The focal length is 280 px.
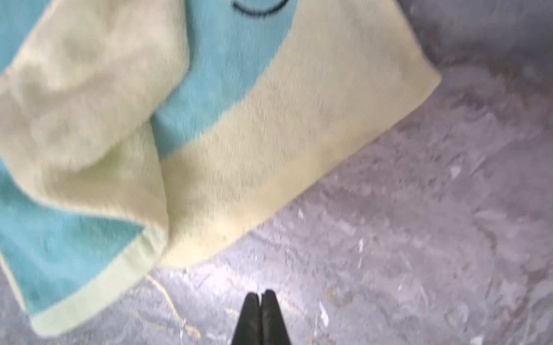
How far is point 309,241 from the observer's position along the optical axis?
0.504ft

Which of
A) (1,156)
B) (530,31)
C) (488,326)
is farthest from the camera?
(488,326)

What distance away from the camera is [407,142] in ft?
0.47

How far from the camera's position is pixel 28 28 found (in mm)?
126

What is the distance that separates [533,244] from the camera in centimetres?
15.0

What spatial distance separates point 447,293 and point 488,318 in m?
0.02

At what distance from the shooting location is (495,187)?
0.15 meters

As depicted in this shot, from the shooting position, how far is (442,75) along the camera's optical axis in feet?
0.45

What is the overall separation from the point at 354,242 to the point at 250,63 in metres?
0.10

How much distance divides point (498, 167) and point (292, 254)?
0.365ft

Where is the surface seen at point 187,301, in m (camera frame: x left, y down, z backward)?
(0.052, 0.069, -0.162)

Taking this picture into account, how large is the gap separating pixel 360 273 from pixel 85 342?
0.17m

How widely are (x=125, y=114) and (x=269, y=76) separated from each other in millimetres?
67

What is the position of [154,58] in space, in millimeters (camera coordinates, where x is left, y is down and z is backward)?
(55, -48, -117)

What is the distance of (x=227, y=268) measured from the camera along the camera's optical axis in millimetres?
158

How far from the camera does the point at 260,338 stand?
0.248 feet

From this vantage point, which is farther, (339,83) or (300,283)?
(300,283)

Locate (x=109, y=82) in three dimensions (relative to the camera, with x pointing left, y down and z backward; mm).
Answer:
(75, -38, -116)

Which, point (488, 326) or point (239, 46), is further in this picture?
point (488, 326)

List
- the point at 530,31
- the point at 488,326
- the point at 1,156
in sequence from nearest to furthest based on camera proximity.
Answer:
the point at 1,156 < the point at 530,31 < the point at 488,326

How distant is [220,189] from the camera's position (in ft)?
0.45

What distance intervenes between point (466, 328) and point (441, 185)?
7.3cm
